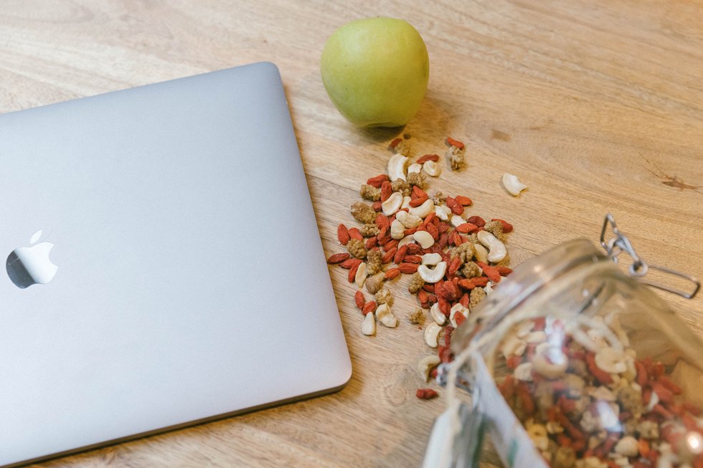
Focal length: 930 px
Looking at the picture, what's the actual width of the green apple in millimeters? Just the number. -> 76
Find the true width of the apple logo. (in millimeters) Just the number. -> 36
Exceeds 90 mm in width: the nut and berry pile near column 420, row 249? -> Yes
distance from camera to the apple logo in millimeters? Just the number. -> 628
